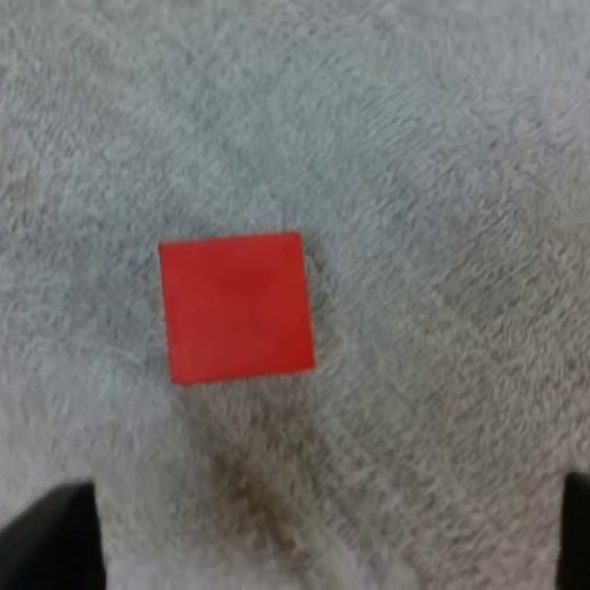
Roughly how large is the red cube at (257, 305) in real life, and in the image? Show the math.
True size: about 3.7 cm
Opposite edges: (165, 314), (308, 301)
Size in pixels = sqrt((308 - 165)^2 + (314 - 301)^2) = 144 px
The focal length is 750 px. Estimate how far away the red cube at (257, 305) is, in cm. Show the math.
Distance = focal length * true size / size in pixels = 750 * 3.7 / 144 = 19.3 cm
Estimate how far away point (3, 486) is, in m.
0.22
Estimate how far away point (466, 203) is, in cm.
22.7
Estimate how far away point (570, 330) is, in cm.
22.5
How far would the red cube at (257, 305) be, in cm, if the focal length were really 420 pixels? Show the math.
Distance = focal length * true size / size in pixels = 420 * 3.7 / 144 = 10.8 cm
